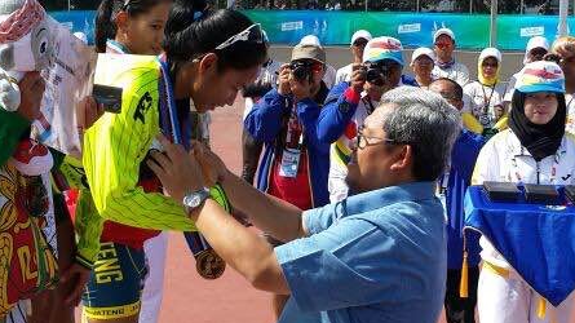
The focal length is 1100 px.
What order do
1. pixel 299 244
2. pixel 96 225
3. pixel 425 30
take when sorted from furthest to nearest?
pixel 425 30 → pixel 96 225 → pixel 299 244

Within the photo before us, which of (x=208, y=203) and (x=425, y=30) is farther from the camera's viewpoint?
(x=425, y=30)

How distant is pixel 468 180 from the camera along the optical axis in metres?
5.92

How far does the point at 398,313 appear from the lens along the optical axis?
2.74m

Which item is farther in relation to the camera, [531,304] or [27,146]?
[531,304]

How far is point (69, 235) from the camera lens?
10.9 ft

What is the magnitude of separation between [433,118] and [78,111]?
0.90m

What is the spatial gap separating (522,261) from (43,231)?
105 inches

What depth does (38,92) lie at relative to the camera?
226 centimetres

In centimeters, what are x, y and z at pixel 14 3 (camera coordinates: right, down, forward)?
(-56, -33, 224)

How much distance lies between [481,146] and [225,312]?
8.58 feet

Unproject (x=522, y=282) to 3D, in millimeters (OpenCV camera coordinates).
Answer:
(1040, 538, 4955)

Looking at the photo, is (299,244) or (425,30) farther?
(425,30)

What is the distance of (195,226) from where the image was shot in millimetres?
2889

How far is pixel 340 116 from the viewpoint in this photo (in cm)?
615

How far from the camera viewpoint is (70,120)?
8.54 ft

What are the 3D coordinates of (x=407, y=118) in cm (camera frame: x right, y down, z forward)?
(30, -11, 280)

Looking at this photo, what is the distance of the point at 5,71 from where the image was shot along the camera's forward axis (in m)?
2.21

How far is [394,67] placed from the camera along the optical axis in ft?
20.7

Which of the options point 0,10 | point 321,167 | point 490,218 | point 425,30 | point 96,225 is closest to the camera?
point 0,10

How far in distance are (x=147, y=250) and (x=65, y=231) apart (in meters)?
2.91

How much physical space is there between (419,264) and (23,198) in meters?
0.97

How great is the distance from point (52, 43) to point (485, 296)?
125 inches
